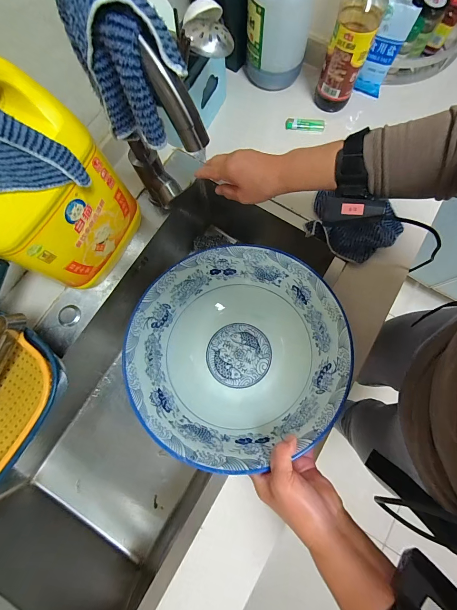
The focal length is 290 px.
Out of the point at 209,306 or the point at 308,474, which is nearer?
the point at 308,474

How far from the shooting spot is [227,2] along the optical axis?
18.04 inches

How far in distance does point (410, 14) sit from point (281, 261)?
19.69 inches

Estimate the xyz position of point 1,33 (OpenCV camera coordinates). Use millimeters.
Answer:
(-253, -305, 316)

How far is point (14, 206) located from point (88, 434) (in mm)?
626

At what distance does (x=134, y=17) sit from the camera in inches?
6.87

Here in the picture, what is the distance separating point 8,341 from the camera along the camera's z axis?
1.362 ft

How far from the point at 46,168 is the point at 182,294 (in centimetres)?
23.7

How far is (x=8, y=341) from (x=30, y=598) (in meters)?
0.401

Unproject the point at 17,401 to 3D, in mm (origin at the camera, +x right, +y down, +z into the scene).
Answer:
(-336, 151, 497)

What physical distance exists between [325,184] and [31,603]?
73.6 cm

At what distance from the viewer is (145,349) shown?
1.395 ft

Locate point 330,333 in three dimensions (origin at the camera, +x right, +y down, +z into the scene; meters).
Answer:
(0.145, 0.038, 0.402)

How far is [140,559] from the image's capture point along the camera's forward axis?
624mm

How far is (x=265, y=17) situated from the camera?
46.0cm

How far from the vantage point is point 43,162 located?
31.0cm

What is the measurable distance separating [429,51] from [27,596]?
1259 mm

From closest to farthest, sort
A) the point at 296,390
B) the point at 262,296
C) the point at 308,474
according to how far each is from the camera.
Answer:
the point at 308,474
the point at 296,390
the point at 262,296

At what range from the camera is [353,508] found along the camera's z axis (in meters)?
1.090

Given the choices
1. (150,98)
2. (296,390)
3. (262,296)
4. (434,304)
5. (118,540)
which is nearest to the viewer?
(150,98)

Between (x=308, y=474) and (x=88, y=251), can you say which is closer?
(x=308, y=474)

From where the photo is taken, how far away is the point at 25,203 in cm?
32.7

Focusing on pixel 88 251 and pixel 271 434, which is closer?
pixel 271 434
